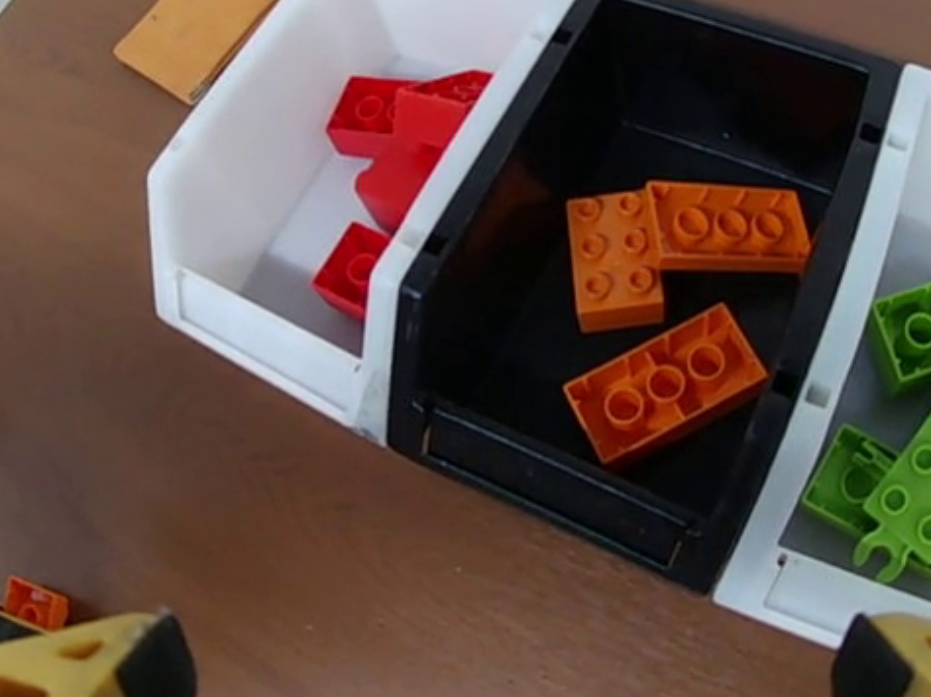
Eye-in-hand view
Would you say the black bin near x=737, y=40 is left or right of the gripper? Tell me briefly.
The black bin near x=737, y=40? right.
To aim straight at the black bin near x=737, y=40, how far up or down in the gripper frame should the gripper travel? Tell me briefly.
Just 28 mm up.
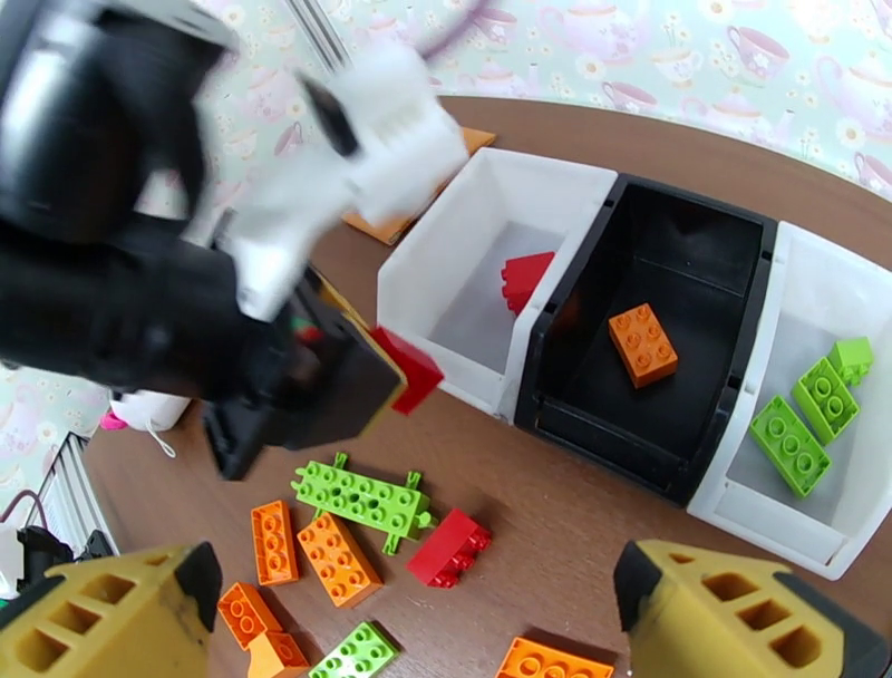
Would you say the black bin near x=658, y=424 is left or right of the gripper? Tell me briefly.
The black bin? right.
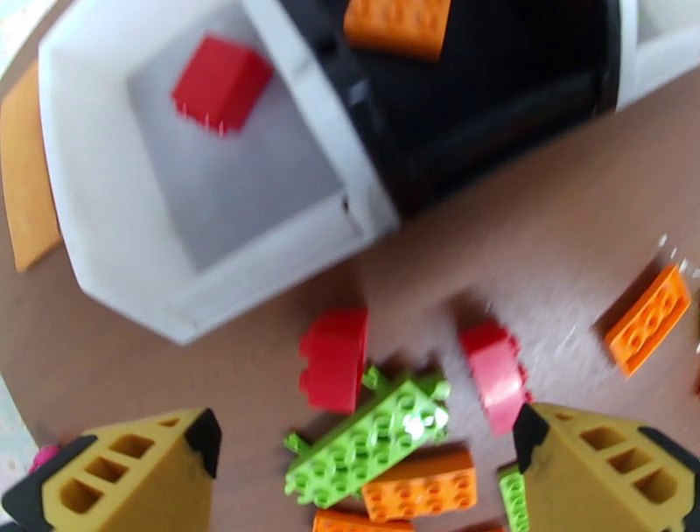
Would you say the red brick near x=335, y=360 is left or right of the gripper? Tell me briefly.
The red brick near x=335, y=360? left.
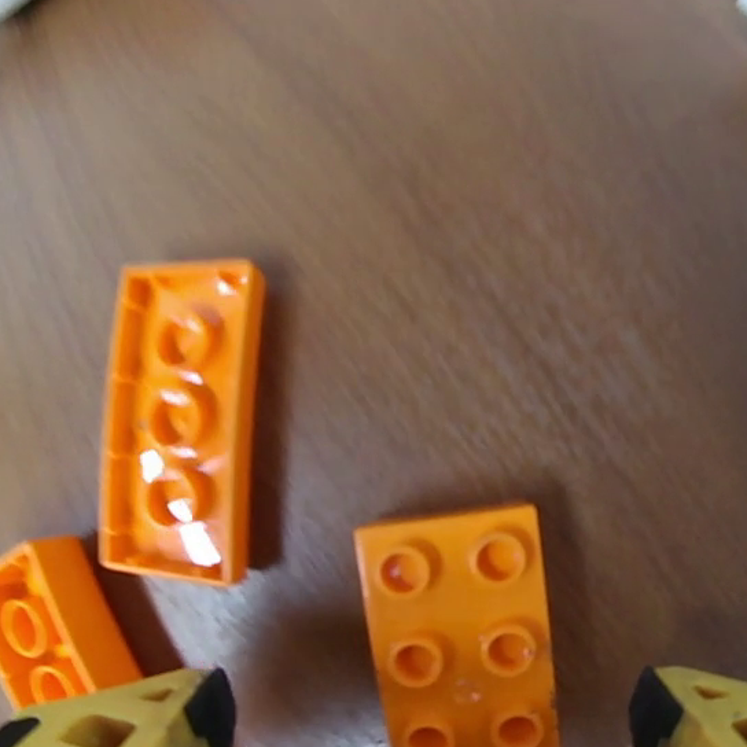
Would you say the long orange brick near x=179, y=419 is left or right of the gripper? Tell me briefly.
The long orange brick near x=179, y=419? left.
